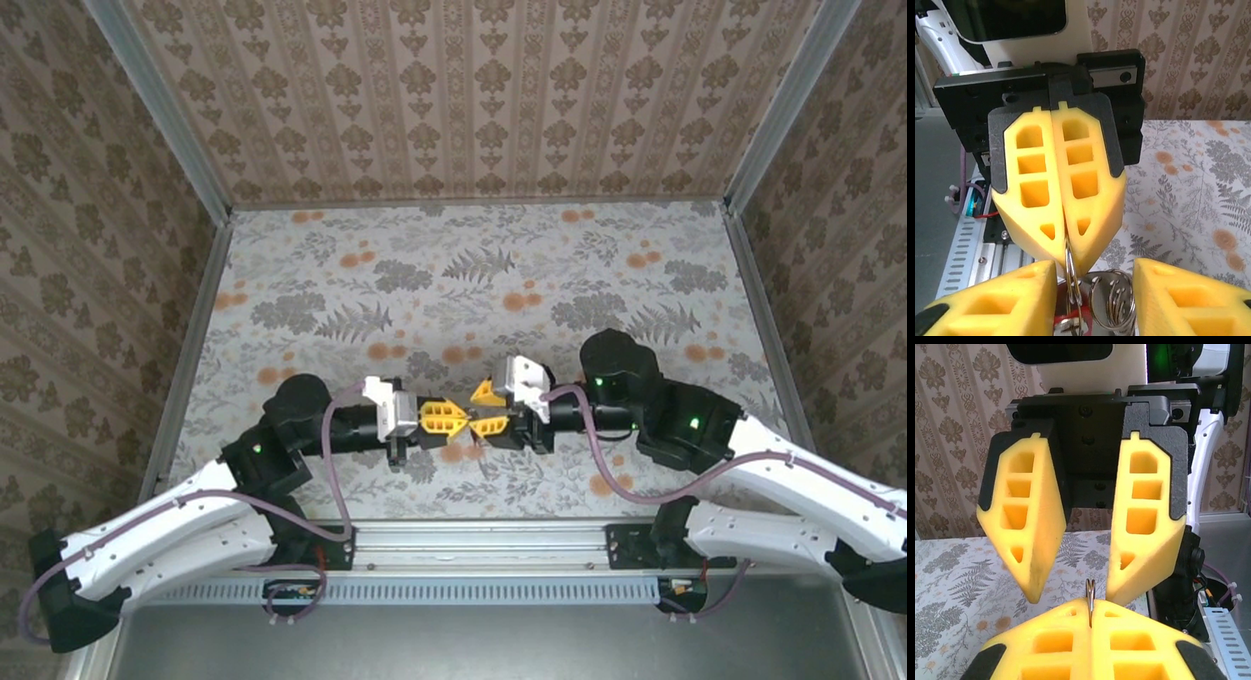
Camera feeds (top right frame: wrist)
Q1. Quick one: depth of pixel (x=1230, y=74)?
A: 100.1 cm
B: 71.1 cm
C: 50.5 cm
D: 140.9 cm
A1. B

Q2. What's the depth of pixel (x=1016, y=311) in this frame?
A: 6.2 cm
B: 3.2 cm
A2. A

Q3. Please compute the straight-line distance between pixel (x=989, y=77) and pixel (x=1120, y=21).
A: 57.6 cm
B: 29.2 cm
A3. A

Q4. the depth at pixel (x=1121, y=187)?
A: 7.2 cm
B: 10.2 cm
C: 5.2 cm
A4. B

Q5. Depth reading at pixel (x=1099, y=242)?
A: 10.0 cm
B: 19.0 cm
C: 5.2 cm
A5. A

